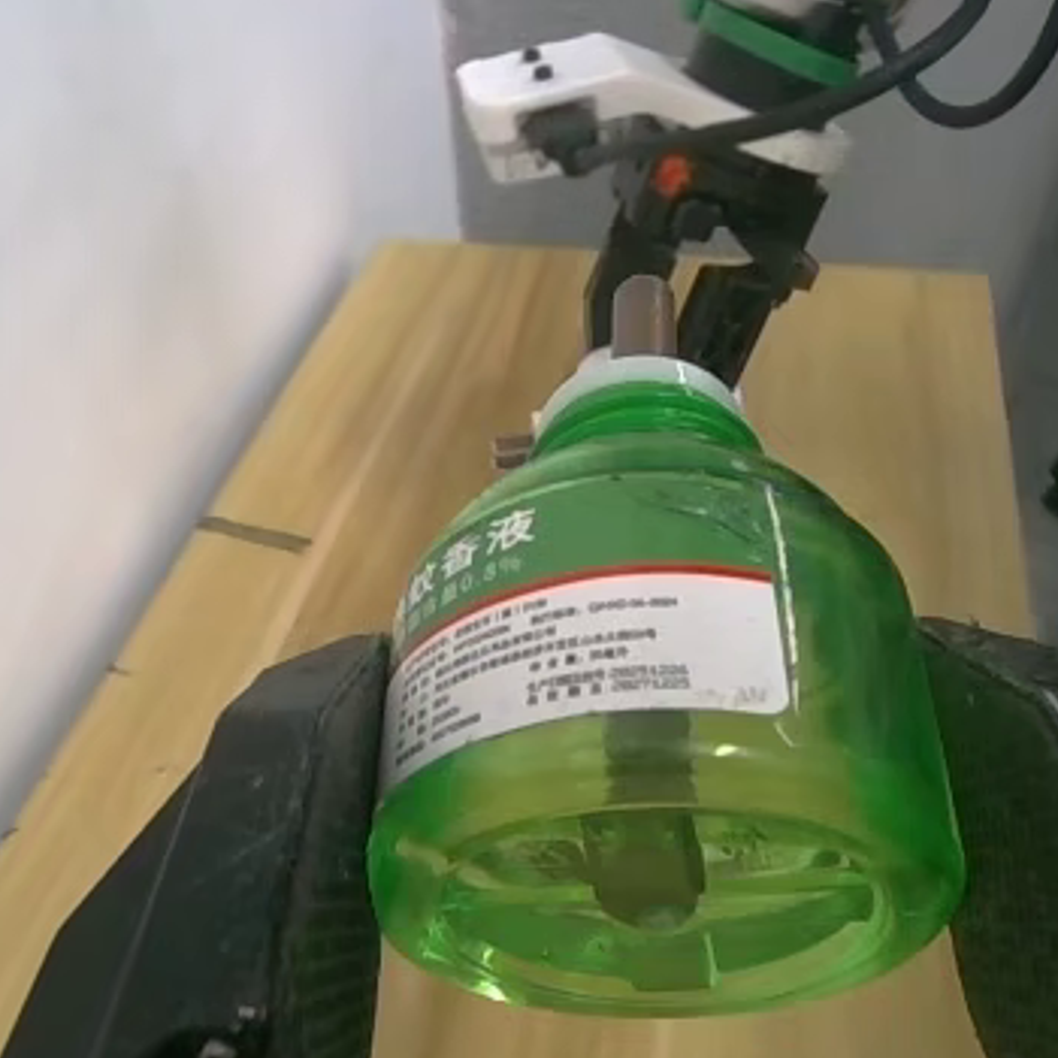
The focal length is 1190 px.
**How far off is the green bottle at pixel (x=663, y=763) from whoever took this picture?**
around 69 mm

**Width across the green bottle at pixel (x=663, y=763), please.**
around 38 mm

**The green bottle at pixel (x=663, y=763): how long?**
around 57 mm

